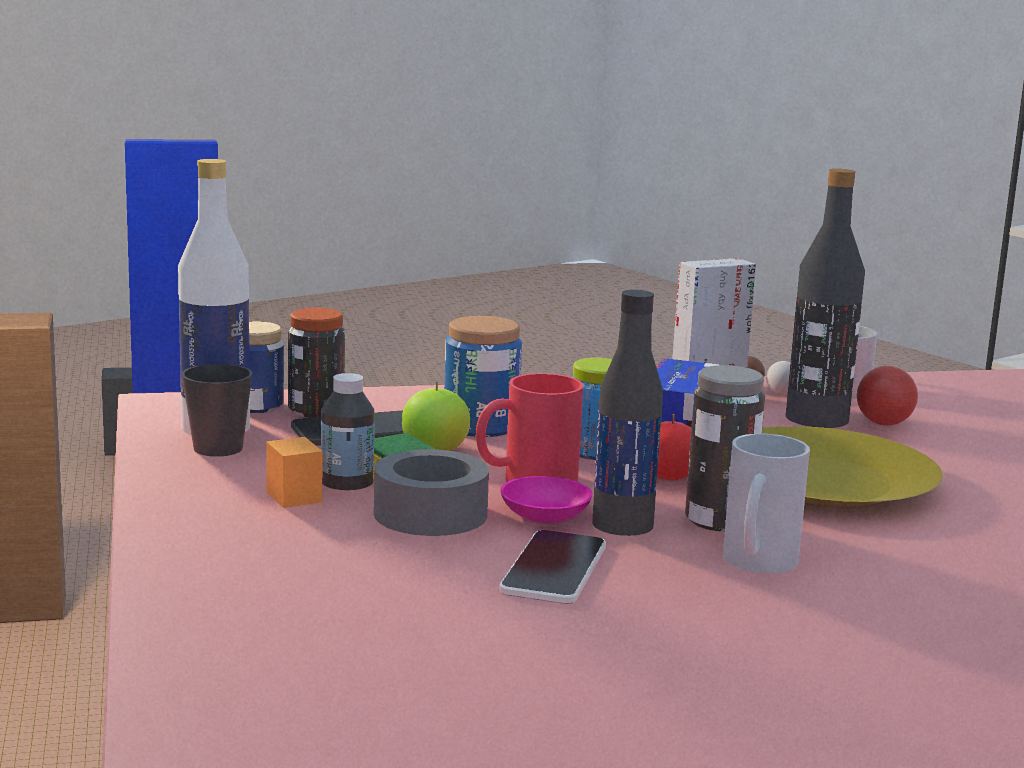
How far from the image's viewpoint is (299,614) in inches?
49.66

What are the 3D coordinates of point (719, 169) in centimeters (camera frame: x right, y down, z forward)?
(80.9, -83.7, 593.7)

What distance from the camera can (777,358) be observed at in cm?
513.5

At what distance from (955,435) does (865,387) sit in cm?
12.0

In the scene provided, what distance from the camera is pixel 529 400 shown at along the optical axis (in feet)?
5.033

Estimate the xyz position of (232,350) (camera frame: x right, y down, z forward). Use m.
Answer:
(-0.306, -0.037, 1.667)

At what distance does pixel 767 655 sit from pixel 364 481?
1.633ft

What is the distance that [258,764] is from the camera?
103.3cm

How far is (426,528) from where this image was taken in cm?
143.5

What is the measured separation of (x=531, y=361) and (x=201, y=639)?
3788mm

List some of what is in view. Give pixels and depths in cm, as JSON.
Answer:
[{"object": "bottle", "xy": [827, 316], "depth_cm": 177.1}]

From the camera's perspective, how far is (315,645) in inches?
47.56

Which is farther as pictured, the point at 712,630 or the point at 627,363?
the point at 627,363

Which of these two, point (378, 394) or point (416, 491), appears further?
point (378, 394)

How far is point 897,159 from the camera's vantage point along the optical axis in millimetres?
5265

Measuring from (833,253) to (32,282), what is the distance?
3850 millimetres

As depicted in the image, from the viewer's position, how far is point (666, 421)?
1.662 metres

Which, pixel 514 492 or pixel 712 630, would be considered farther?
pixel 514 492
